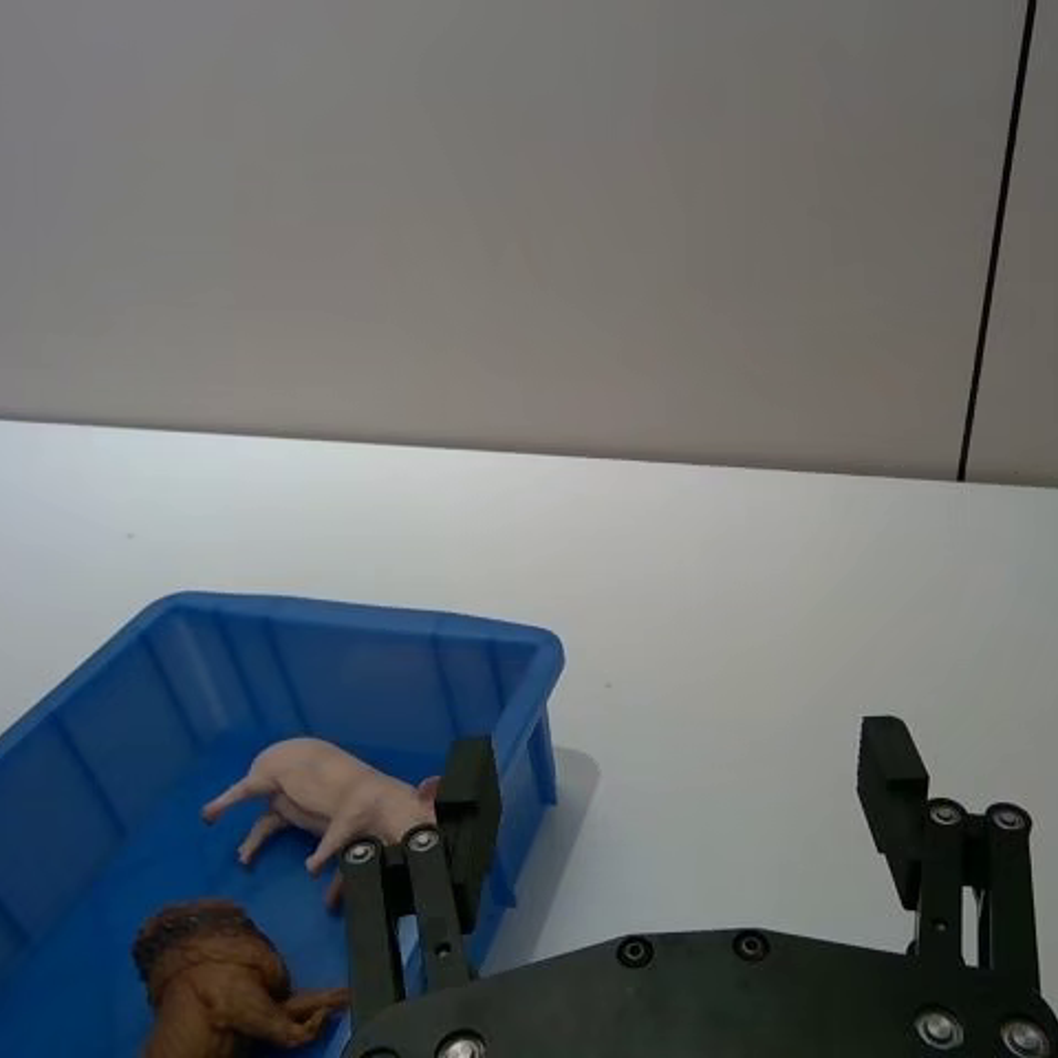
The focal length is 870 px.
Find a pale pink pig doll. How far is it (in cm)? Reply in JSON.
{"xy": [320, 792], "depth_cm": 31.9}
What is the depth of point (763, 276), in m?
0.50
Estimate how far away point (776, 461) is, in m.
0.57
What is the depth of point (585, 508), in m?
0.54
